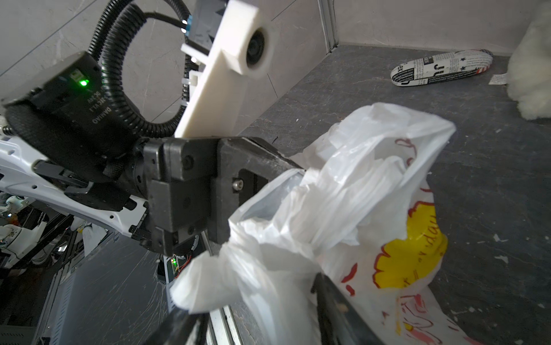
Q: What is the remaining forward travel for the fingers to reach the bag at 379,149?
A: Approximately 0.8 in.
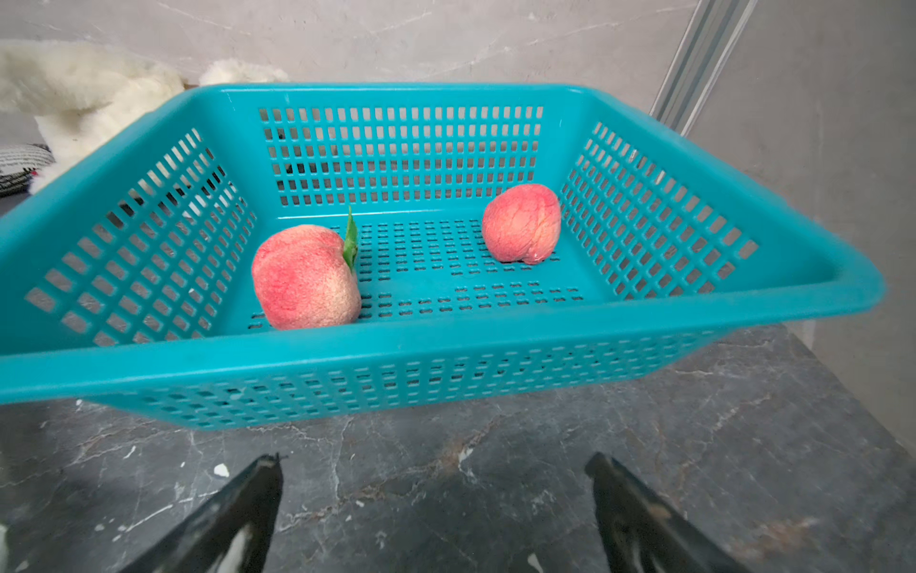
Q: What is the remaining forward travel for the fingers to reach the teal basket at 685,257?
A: Approximately 4.8 in.
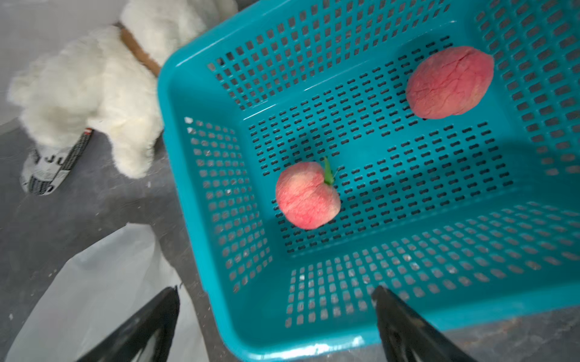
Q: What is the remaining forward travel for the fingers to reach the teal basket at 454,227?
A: Approximately 4.1 in.
